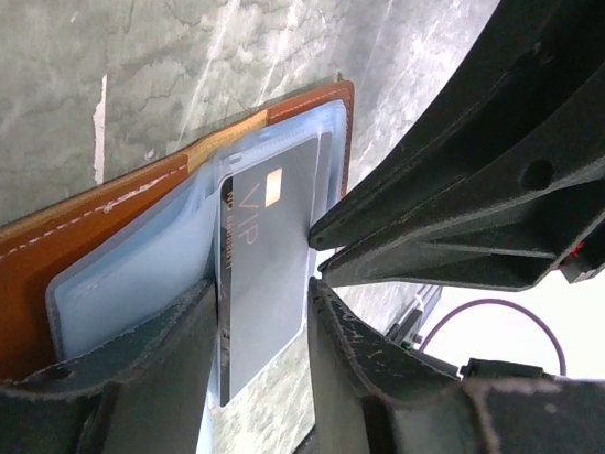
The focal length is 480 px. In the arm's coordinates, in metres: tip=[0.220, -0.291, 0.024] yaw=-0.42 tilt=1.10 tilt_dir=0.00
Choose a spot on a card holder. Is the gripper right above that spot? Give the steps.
Card holder: at (10, 282)
Where the gripper would land: (240, 279)
Offset right in the picture ≈ -0.065 m
Offset up in the picture ≈ 0.036 m
Picture right, in the arm's axes = (cos(yaw), sin(yaw)) = (cos(-0.42), sin(-0.42)) = (0.913, -0.408)
Picture up, in the arm's axes = (-sin(yaw), cos(yaw)) = (0.408, 0.913)
Move = offset right × picture right + offset up × picture up = -0.065 × (0.913, -0.408) + 0.036 × (0.408, 0.913) = (-0.045, 0.059) m
New position = tip + move = (0.220, -0.291) + (-0.045, 0.059) = (0.175, -0.232) m
Length of the move = √((-0.045)² + 0.059²) = 0.074 m
Lined up (within 0.02 m)? 0.074 ≥ 0.02, so no
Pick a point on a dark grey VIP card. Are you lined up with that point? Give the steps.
Dark grey VIP card: at (263, 260)
Where the gripper would land: (240, 279)
Offset right in the picture ≈ 0.012 m
Offset up in the picture ≈ 0.000 m
Picture right, in the arm's axes = (cos(yaw), sin(yaw)) = (cos(-0.42), sin(-0.42)) = (0.913, -0.408)
Picture up, in the arm's axes = (-sin(yaw), cos(yaw)) = (0.408, 0.913)
Move = offset right × picture right + offset up × picture up = 0.012 × (0.913, -0.408) + 0.000 × (0.408, 0.913) = (0.011, -0.005) m
New position = tip + move = (0.220, -0.291) + (0.011, -0.005) = (0.231, -0.296) m
Length of the move = √(0.011² + (-0.005)²) = 0.012 m
Lined up (within 0.02 m)? 0.012 < 0.02, so yes
